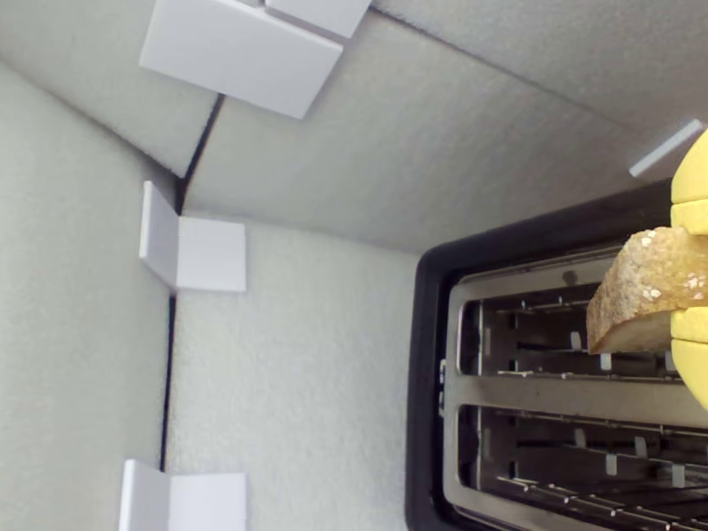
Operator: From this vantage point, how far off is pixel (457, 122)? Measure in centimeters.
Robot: 48 centimeters.
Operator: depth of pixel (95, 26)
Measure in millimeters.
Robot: 380 millimeters.
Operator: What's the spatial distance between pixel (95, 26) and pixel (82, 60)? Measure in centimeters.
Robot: 3 centimeters.
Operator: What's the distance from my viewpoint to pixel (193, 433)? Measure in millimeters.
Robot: 436 millimeters.
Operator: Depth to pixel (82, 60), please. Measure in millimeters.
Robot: 399 millimeters.
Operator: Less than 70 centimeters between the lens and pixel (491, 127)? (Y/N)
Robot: Y.
